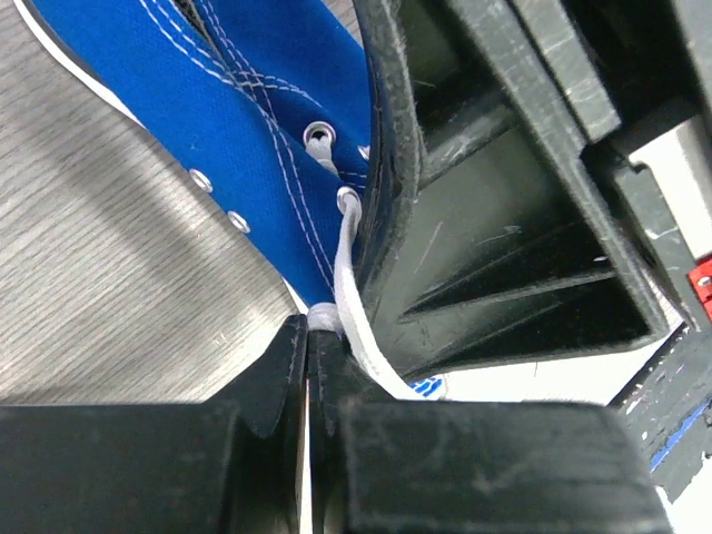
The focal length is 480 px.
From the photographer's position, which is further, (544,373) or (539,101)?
(544,373)

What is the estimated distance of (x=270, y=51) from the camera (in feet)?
0.47

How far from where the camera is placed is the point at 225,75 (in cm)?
11.2

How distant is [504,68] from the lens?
6.5cm

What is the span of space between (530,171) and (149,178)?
12.6cm

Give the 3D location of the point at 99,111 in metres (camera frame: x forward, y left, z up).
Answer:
(0.152, 0.085, 0.051)

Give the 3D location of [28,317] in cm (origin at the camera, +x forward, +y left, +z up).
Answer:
(15.1, 11.0, -1.7)

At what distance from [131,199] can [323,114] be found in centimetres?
7.3

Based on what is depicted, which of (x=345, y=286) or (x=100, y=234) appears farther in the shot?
(x=100, y=234)

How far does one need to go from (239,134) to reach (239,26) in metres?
0.04

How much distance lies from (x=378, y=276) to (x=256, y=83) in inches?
2.82

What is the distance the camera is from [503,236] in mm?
102

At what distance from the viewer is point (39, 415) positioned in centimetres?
3.2

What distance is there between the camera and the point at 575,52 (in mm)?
64

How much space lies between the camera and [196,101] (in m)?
0.11

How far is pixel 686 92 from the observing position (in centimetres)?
6.9

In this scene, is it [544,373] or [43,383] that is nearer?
[43,383]
